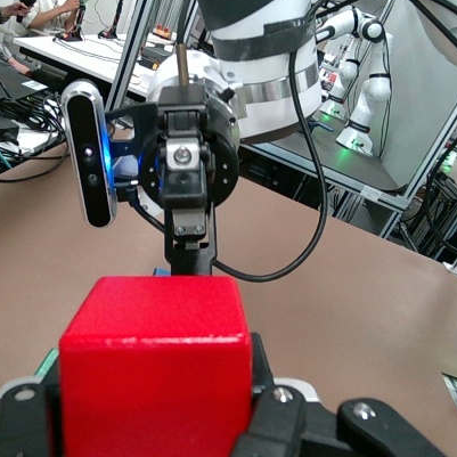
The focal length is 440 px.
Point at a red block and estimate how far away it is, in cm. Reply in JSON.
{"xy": [157, 353], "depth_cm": 11.2}
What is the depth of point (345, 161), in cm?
221.2
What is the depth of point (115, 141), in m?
0.331
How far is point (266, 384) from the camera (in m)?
0.123
